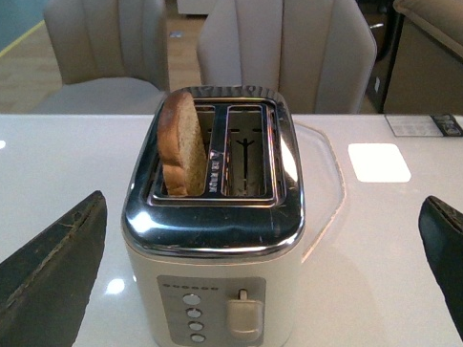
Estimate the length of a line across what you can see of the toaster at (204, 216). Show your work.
Physical size ≈ 14.3 cm
Endpoints: (122, 216), (305, 216)
Size in pixels = 305 - 122 = 183 px
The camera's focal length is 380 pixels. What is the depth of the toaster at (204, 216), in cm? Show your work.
Distance from the camera = focal length × physical size / size in pixels = 380 × 14.3 / 183 = 29.7 cm
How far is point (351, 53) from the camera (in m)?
1.043
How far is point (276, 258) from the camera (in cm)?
27.6
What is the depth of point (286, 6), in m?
1.100
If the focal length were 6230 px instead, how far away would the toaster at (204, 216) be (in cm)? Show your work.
Distance from the camera = focal length × physical size / size in pixels = 6230 × 14.3 / 183 = 486.8 cm
